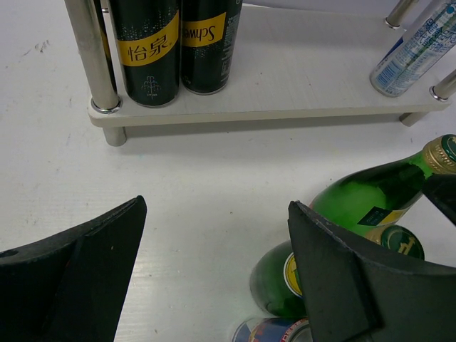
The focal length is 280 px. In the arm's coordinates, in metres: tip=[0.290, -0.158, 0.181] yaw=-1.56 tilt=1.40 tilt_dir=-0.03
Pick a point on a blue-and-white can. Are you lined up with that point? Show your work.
Blue-and-white can: pixel (429, 38)
Where the gripper would land, going straight down: (185, 266)
Offset right in the image ~ 0.234 m
Offset up in the image ~ 0.227 m
Image right, in the arm's axes = (cos(yaw), sin(yaw)) = (cos(-1.56), sin(-1.56)) = (0.011, -1.000)
Image up, in the arm's axes = (-sin(yaw), cos(yaw)) = (1.000, 0.011)
Move = offset right * image right + offset up * image up = 0.234 * (0.011, -1.000) + 0.227 * (1.000, 0.011) = (0.230, -0.232) m
Goal = tip + move = (0.290, -0.158) + (0.230, -0.232) = (0.520, -0.390) m
Distance to move = sqrt(0.230**2 + (-0.232)**2) = 0.327 m
Lined up (within 0.02 m)? 0.327 >= 0.02, so no
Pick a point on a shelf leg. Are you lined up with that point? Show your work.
Shelf leg: pixel (115, 135)
Where the gripper would land, going straight down: (185, 266)
Offset right in the image ~ -0.096 m
Offset up in the image ~ 0.136 m
Image right, in the arm's axes = (cos(yaw), sin(yaw)) = (cos(-1.56), sin(-1.56)) = (0.011, -1.000)
Image up, in the arm's axes = (-sin(yaw), cos(yaw)) = (1.000, 0.011)
Move = offset right * image right + offset up * image up = -0.096 * (0.011, -1.000) + 0.136 * (1.000, 0.011) = (0.135, 0.097) m
Goal = tip + move = (0.290, -0.158) + (0.135, 0.097) = (0.425, -0.061) m
Distance to move = sqrt(0.135**2 + 0.097**2) = 0.166 m
Lined up (within 0.02 m)? 0.166 >= 0.02, so no
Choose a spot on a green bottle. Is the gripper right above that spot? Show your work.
Green bottle: pixel (372, 197)
Where the gripper would land, going straight down: (185, 266)
Offset right in the image ~ 0.141 m
Offset up in the image ~ 0.040 m
Image right, in the arm's axes = (cos(yaw), sin(yaw)) = (cos(-1.56), sin(-1.56)) = (0.011, -1.000)
Image up, in the arm's axes = (-sin(yaw), cos(yaw)) = (1.000, 0.011)
Move = offset right * image right + offset up * image up = 0.141 * (0.011, -1.000) + 0.040 * (1.000, 0.011) = (0.042, -0.141) m
Goal = tip + move = (0.290, -0.158) + (0.042, -0.141) = (0.332, -0.299) m
Distance to move = sqrt(0.042**2 + (-0.141)**2) = 0.147 m
Lined up (within 0.02 m)? 0.147 >= 0.02, so no
